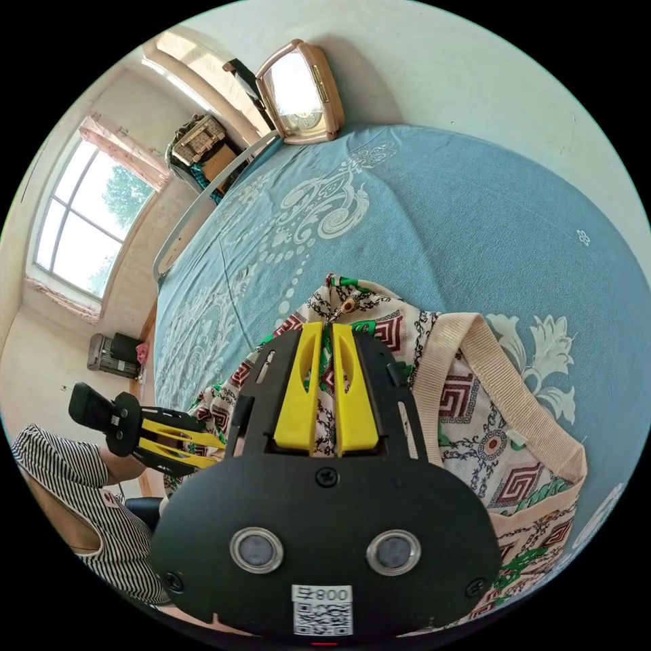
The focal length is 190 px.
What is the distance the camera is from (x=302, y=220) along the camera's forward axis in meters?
0.328

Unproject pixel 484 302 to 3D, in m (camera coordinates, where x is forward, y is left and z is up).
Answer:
(0.148, -0.155, 0.029)

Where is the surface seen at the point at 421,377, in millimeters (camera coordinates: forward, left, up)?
(153, -84, -41)

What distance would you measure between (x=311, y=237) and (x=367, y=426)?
307 mm

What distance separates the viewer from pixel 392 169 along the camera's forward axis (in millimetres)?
258

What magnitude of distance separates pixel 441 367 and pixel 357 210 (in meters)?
0.261

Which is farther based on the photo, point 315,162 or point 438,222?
point 315,162

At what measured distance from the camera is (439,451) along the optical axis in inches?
5.26

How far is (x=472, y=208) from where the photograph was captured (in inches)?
6.78

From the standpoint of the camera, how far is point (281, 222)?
365 mm

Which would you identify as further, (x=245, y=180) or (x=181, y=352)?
(x=245, y=180)

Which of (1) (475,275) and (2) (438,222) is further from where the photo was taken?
(2) (438,222)

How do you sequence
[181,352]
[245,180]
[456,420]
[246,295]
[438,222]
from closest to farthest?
1. [456,420]
2. [438,222]
3. [246,295]
4. [181,352]
5. [245,180]

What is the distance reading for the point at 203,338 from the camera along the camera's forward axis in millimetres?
372

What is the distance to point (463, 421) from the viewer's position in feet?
0.433

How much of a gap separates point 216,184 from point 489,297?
1.019 m

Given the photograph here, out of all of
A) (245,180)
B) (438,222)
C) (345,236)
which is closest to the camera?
(438,222)

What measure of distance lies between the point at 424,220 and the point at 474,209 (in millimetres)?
74

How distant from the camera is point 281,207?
39.0 cm

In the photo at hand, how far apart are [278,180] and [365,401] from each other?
2.134 feet

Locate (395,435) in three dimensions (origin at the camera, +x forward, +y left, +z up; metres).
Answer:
(0.060, -0.024, -0.038)

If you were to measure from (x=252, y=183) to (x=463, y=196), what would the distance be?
739 millimetres

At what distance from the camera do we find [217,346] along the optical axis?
1.098ft
